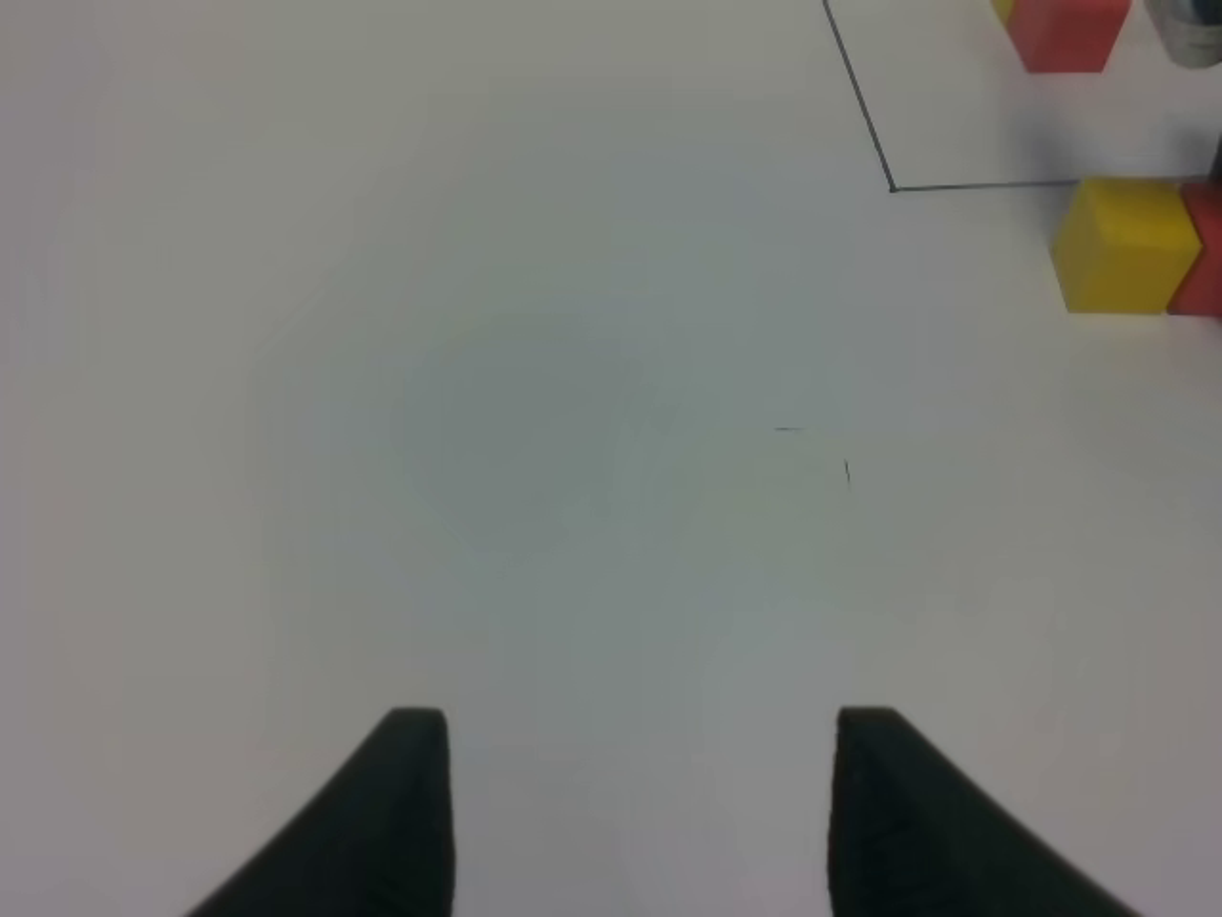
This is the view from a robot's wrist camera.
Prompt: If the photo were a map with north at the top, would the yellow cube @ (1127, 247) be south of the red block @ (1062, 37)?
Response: Yes

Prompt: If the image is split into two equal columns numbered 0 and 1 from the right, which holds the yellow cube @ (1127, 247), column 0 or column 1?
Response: Column 0

